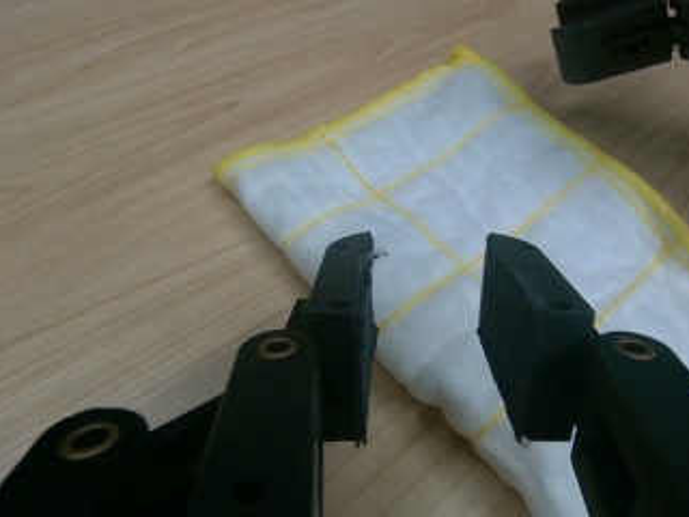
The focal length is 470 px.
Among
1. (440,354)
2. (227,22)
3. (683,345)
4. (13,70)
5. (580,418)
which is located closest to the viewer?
(580,418)

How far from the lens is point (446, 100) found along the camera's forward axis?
0.725ft

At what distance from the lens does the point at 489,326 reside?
0.307 feet

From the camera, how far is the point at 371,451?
0.460 feet

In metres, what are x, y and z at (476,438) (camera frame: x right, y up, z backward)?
(0.038, -0.052, -0.131)

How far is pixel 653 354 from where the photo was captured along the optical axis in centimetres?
6.5

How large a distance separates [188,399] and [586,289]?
5.57 inches

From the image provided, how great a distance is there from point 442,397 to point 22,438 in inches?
4.70

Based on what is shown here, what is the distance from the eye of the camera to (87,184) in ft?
0.630

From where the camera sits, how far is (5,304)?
0.529 feet

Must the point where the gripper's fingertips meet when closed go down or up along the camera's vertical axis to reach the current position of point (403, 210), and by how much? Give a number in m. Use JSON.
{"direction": "up", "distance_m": 0.026}

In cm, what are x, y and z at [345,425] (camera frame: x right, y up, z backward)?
(0.0, -2.9, -8.1)

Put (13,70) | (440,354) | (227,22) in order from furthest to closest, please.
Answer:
1. (227,22)
2. (13,70)
3. (440,354)

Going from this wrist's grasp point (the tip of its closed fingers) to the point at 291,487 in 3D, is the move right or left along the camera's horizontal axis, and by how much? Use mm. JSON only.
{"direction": "left", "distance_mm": 25}

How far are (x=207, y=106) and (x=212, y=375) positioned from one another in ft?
0.427

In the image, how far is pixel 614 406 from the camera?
0.059m

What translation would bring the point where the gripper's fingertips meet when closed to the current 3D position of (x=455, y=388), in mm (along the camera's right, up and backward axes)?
(13, -31, -22)

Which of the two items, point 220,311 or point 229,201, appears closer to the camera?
point 220,311

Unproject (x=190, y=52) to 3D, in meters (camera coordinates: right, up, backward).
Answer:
(-0.077, 0.105, -0.244)

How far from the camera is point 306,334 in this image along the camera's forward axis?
7.4 cm

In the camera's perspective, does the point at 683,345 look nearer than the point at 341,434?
No

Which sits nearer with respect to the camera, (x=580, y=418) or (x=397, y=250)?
(x=580, y=418)

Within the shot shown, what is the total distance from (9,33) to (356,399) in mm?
268

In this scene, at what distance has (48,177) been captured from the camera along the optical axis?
0.193m

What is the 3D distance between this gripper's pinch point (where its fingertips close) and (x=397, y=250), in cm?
5.4

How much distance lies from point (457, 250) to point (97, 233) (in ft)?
0.432

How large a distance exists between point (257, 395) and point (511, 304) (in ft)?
0.155
